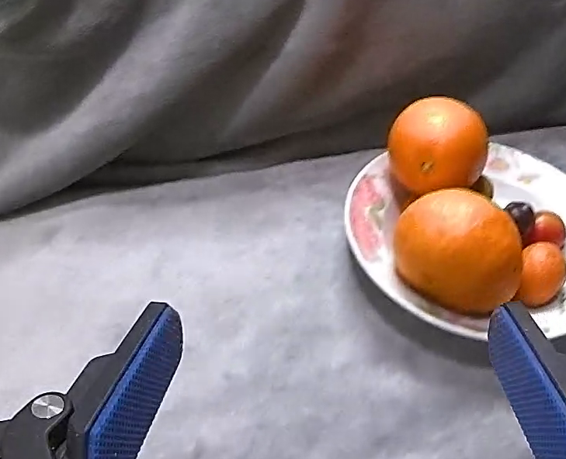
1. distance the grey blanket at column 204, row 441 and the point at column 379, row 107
Approximately 0.271 m.
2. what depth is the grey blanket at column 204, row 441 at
0.212 m.
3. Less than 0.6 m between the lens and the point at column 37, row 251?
Yes
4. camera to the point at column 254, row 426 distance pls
0.218 m, roughly.
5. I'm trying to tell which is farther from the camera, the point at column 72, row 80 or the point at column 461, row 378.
the point at column 72, row 80
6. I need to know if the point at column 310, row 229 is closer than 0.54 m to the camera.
Yes
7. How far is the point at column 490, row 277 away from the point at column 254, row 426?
Somewhere around 0.135 m.
